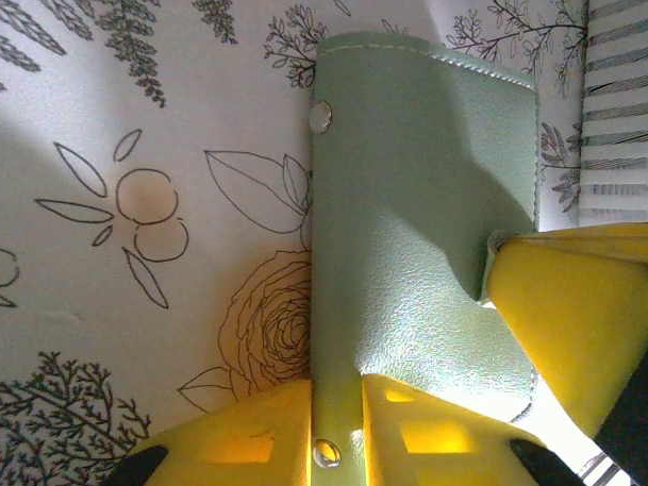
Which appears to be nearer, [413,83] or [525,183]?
[413,83]

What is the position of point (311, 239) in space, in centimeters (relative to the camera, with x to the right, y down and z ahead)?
(-0.3, -0.1, 9.6)

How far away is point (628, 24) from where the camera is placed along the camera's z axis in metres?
0.151

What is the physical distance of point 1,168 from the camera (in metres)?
0.062

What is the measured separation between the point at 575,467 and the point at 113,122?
0.798ft

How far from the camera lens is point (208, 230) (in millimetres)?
81

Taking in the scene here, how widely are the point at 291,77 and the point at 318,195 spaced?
0.086ft

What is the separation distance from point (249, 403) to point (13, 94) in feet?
0.209

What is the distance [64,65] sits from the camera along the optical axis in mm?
65

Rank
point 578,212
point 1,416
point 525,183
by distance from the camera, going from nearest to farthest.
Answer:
point 1,416
point 525,183
point 578,212

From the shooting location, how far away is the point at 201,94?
3.08 inches

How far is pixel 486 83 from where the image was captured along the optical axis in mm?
100

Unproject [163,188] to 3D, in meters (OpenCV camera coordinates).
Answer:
(-0.029, -0.010, 0.076)

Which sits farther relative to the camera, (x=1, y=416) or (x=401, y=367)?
(x=401, y=367)

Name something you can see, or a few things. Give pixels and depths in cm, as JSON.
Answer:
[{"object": "card holder", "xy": [411, 203], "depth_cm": 9.1}]

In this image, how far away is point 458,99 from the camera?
0.095 meters

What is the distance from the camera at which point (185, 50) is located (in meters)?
0.076

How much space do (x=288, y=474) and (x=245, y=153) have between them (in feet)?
0.192
